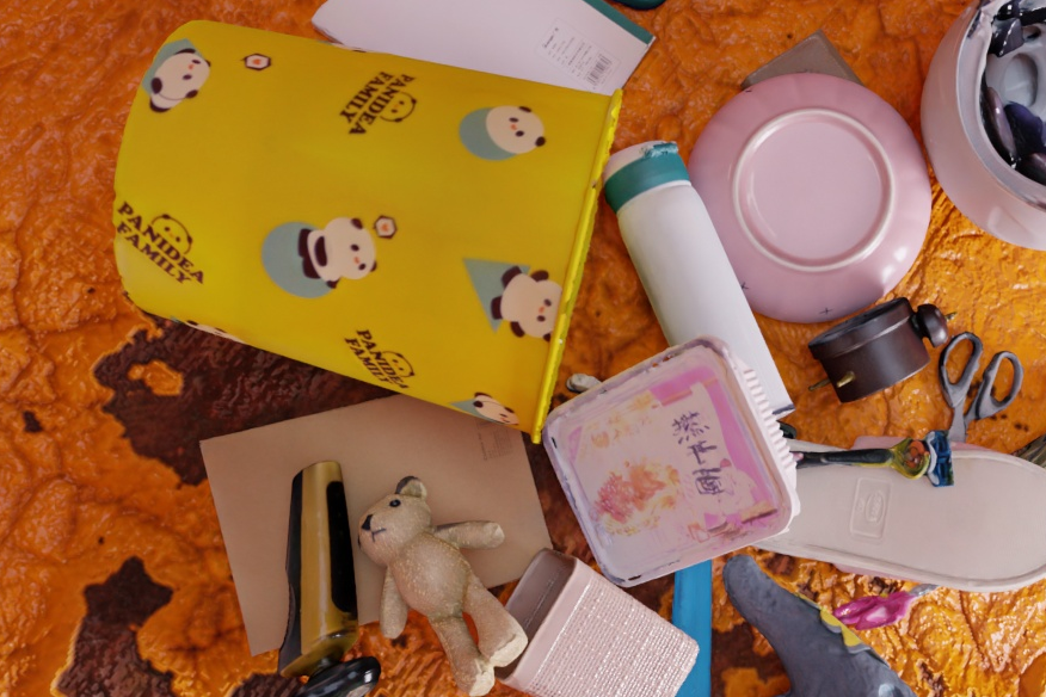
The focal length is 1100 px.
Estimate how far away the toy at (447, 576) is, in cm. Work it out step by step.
Opposite edges: (359, 521), (527, 644)
Actual size across the line of sight ≈ 13.3 cm
Size in pixels = sqrt((527 - 359)^2 + (644 - 521)^2) = 208 px
Depth = focal length * actual size / size in pixels = 1100 * 13.3 / 208 = 70.3 cm
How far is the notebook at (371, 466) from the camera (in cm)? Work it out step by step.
Opposite edges: (224, 546), (532, 472)
Actual size across the line of sight ≈ 21.9 cm
Size in pixels = sqrt((532 - 224)^2 + (546 - 472)^2) = 317 px
Depth = focal length * actual size / size in pixels = 1100 * 21.9 / 317 = 76.0 cm
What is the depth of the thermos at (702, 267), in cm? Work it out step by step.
Opposite edges: (653, 141), (777, 418)
Actual size across the line of sight ≈ 22.1 cm
Size in pixels = sqrt((777 - 653)^2 + (418 - 141)^2) = 303 px
Depth = focal length * actual size / size in pixels = 1100 * 22.1 / 303 = 80.2 cm
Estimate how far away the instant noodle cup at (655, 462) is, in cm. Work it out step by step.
Opposite edges: (574, 514), (775, 418)
Actual size across the line of sight ≈ 15.2 cm
Size in pixels = sqrt((775 - 574)^2 + (514 - 418)^2) = 223 px
Depth = focal length * actual size / size in pixels = 1100 * 15.2 / 223 = 75.0 cm
